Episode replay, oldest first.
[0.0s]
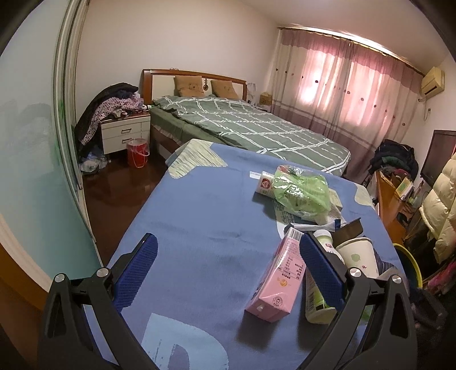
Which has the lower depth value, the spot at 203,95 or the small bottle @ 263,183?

small bottle @ 263,183

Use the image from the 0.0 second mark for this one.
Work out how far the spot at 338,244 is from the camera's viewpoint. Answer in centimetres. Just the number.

24.0

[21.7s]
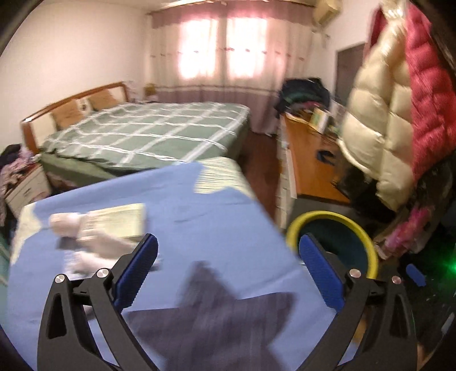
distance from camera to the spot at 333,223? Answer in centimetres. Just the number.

39.6

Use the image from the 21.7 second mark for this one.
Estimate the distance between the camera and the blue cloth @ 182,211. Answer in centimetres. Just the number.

31.2

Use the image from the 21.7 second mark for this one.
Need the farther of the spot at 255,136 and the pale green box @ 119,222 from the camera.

spot at 255,136

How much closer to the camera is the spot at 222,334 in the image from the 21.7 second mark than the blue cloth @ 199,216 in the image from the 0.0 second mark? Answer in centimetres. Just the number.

13.6

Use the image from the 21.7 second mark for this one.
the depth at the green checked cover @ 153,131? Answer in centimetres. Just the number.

122.3

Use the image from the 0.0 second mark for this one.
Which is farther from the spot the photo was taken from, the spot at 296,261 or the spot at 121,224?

spot at 121,224

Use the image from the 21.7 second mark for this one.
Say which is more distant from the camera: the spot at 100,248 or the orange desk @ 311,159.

orange desk @ 311,159

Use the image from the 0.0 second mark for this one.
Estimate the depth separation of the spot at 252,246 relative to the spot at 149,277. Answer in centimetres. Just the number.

7.5

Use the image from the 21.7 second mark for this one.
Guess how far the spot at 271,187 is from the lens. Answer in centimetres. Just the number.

181.2

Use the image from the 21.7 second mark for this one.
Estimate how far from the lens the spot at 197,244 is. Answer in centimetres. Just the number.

26.1

